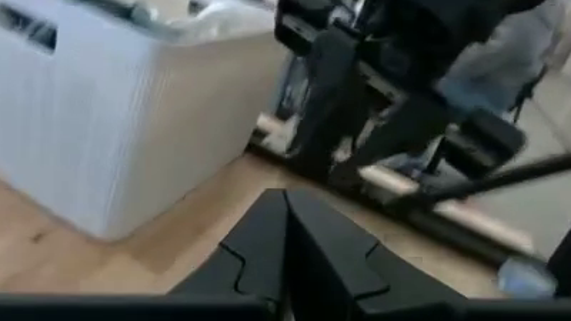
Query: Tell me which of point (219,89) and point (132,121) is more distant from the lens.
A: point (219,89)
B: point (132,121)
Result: A
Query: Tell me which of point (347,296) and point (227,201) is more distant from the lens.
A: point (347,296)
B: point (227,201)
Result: B
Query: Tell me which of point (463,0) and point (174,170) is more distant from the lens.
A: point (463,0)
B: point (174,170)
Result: B
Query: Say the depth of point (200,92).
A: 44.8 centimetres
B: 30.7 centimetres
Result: A
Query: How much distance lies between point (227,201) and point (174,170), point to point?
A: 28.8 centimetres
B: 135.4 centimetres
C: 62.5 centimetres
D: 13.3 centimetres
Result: D
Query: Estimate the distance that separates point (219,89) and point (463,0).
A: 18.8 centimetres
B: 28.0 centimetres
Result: B
